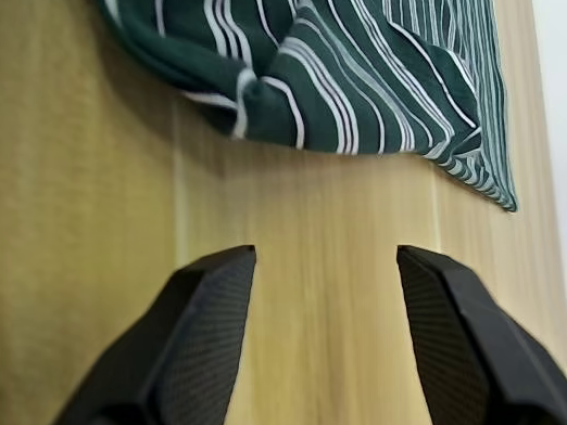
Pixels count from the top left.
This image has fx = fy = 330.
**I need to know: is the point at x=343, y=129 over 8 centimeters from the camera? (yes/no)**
Yes

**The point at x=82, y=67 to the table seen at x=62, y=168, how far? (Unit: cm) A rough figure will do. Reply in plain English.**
Around 3 centimeters, point to point.

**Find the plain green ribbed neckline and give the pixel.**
I don't see any plain green ribbed neckline in this image.

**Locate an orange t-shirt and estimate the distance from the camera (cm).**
I don't see an orange t-shirt.

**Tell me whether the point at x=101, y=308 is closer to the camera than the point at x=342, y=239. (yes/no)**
Yes

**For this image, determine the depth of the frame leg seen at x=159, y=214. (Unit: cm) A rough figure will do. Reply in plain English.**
I don't see any frame leg in this image.

